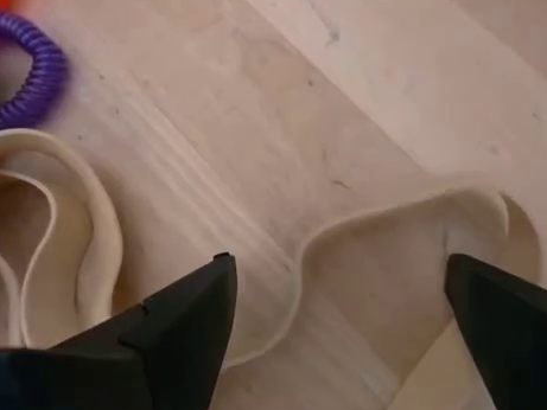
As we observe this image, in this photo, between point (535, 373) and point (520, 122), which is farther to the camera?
point (520, 122)

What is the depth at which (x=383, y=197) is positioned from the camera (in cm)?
10.1

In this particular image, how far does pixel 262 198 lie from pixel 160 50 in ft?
0.191

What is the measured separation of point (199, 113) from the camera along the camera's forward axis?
0.116 metres

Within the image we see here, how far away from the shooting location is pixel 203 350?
82 millimetres

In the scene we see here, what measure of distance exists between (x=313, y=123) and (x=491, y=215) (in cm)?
5.3

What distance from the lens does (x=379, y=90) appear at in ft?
0.347

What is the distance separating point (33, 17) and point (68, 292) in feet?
0.305

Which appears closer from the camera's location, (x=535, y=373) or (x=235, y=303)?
(x=535, y=373)

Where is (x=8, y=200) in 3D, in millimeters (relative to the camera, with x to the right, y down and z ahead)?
(-83, -1, 127)

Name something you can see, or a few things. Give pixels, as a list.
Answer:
- tan rubber band (398, 274)
- purple coil ring (24, 61)

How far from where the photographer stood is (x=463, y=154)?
0.323 feet

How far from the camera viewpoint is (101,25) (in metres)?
0.128

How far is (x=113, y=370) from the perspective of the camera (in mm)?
52

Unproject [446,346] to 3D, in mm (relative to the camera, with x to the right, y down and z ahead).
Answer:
(43, 36, 93)

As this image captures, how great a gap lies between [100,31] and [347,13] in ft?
0.260

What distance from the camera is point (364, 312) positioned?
9.8 centimetres
